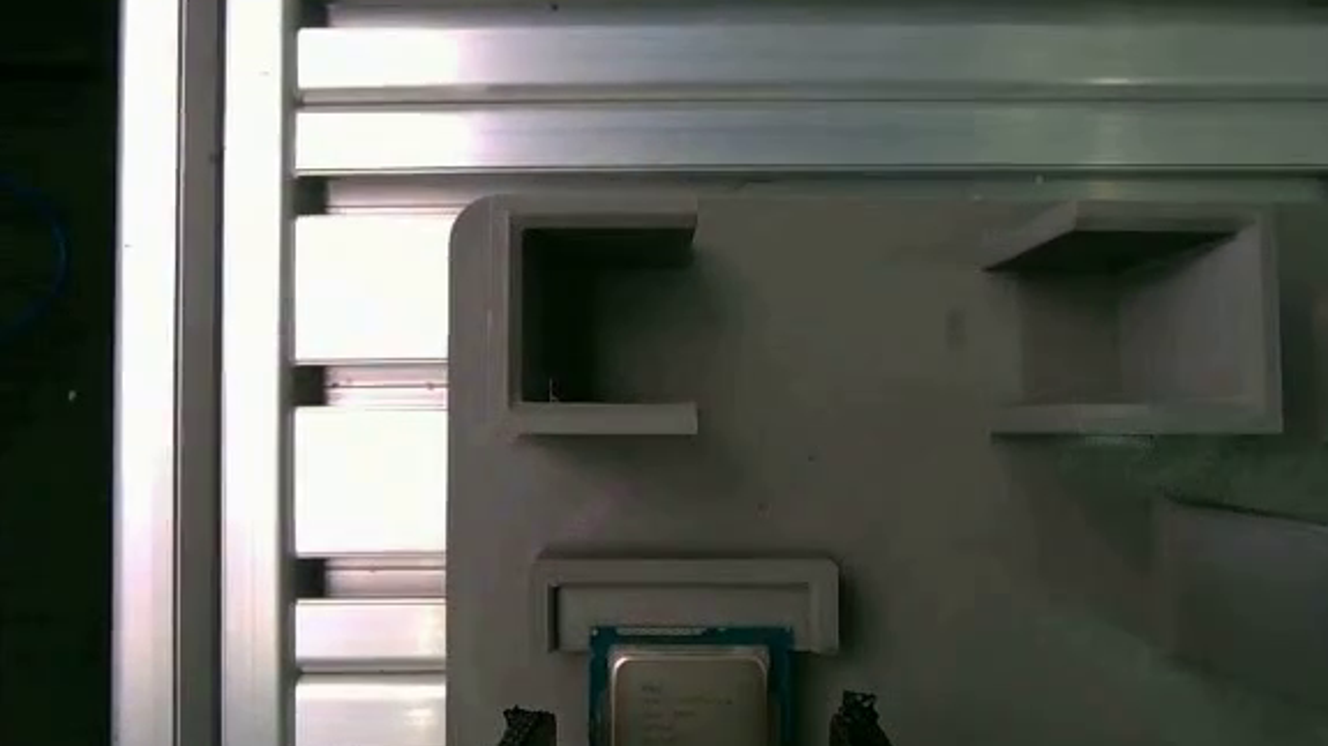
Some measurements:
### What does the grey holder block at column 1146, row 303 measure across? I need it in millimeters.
I'd put it at 46 millimeters.

